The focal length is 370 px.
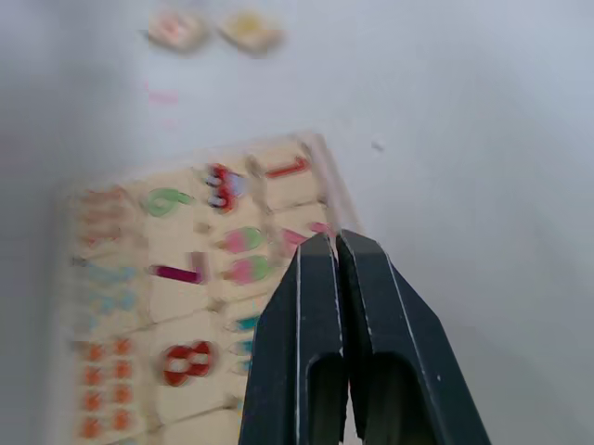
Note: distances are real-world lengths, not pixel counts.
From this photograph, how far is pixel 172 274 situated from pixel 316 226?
6.5cm

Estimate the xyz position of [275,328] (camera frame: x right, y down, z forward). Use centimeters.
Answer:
(-0.4, 1.9, 6.4)

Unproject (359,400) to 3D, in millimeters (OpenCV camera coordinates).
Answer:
(11, 33, 65)

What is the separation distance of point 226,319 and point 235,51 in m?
0.17

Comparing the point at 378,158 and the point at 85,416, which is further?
the point at 378,158

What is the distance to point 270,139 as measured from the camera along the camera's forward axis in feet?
0.64

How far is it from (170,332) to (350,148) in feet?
0.40

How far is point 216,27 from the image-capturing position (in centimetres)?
24.8

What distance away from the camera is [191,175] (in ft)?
0.60

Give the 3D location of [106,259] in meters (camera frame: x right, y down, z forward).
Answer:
(-0.085, 0.017, 0.160)

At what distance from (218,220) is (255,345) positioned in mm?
111

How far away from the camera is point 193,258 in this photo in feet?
0.52

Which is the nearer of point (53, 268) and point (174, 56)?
point (53, 268)

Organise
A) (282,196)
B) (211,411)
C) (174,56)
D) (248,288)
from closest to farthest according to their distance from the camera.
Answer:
1. (211,411)
2. (248,288)
3. (282,196)
4. (174,56)

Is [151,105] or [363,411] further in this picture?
[151,105]

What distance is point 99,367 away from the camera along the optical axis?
13.7 centimetres

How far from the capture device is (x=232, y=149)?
19.1 cm

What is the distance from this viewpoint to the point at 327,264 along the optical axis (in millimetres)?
76

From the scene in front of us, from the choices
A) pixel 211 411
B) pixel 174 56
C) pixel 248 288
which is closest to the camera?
pixel 211 411

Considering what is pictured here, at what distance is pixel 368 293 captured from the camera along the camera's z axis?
0.222 feet

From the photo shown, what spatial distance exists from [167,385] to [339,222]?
95mm

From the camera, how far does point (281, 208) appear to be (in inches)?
6.63

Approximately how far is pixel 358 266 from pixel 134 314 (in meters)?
0.11
